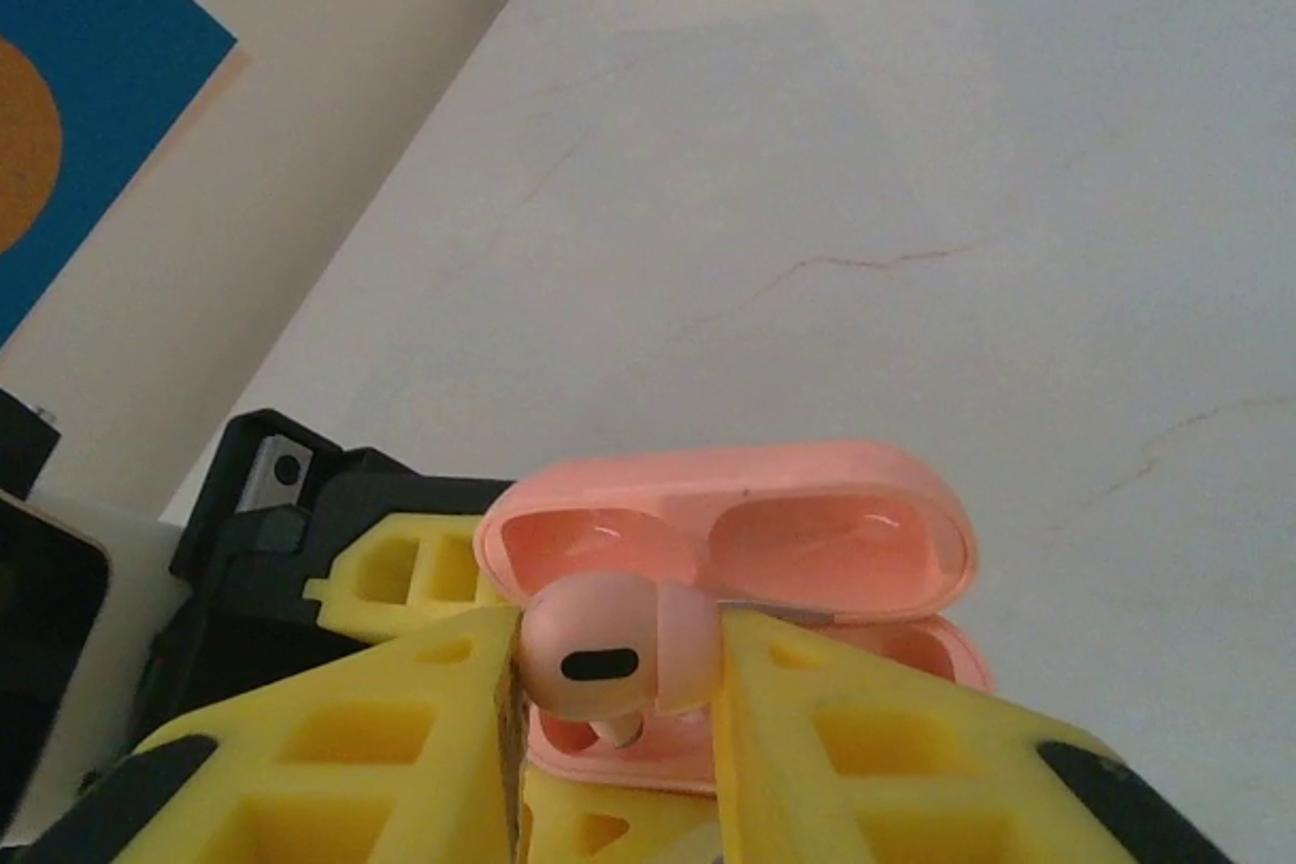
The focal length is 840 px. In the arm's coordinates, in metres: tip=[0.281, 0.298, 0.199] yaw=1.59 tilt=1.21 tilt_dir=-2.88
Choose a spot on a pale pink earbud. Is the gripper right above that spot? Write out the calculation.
Pale pink earbud: at (599, 660)
Spot straight below the gripper: (622, 653)
Error right in the image ≈ 0.005 m (measured parallel to the ground, though from here the point appears left of the landing spot)
Error up in the image ≈ -0.005 m
Image right, in the arm's axes = (cos(yaw), sin(yaw)) = (cos(1.59), sin(1.59)) = (-0.019, 1.000)
Image up, in the arm's axes = (-sin(yaw), cos(yaw)) = (-1.000, -0.019)
Move = error right × image right + error up × image up = 0.005 × (-0.019, 1.000) + (-0.005) × (-1.000, -0.019) = (0.005, 0.005) m
New position = tip + move = (0.281, 0.298) + (0.005, 0.005) = (0.286, 0.303) m
Length of the move = √(0.005² + 0.005²) = 0.007 m
Lined up (within 0.02 m)? 0.007 < 0.02, so yes
